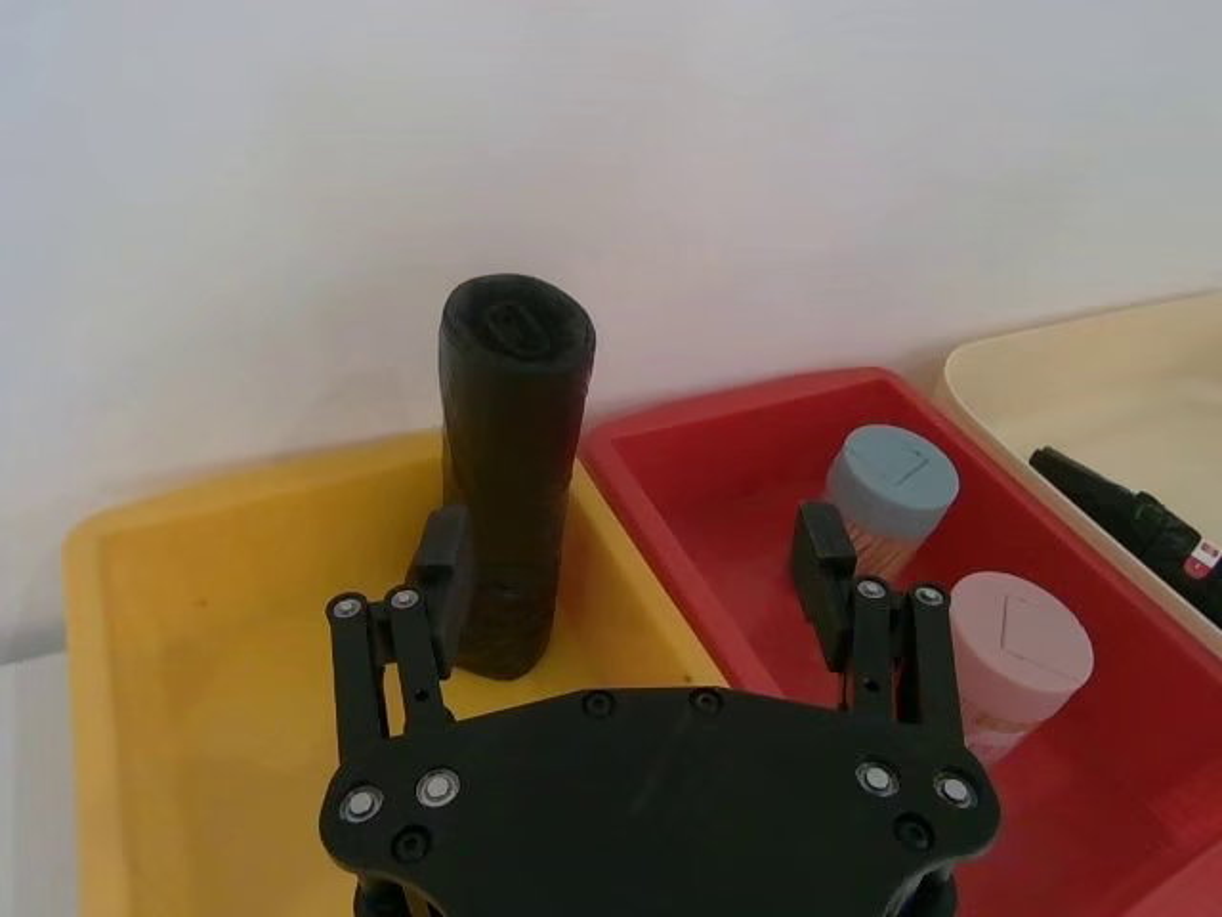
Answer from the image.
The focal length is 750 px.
- the plain black roll width, estimated: 4 centimetres
- closest between the yellow bin and the plain black roll: The plain black roll
